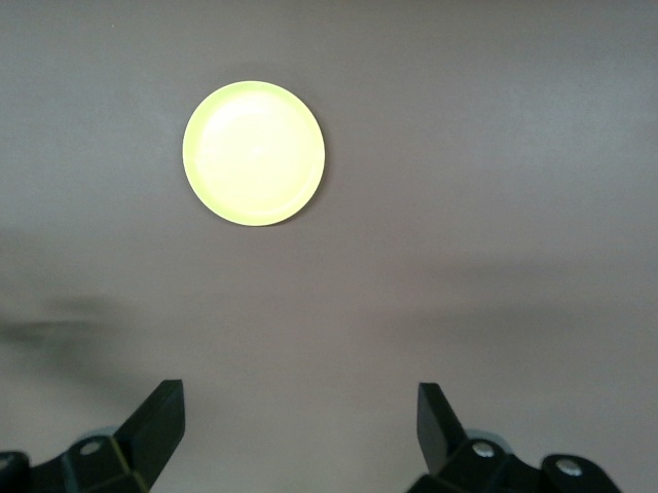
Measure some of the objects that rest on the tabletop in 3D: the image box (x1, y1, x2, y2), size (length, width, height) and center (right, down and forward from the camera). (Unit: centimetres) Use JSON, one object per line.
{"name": "yellow plate", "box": [183, 81, 325, 226], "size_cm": [17.9, 17.9, 1.6], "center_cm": [-9.8, -12.0, 52.5]}

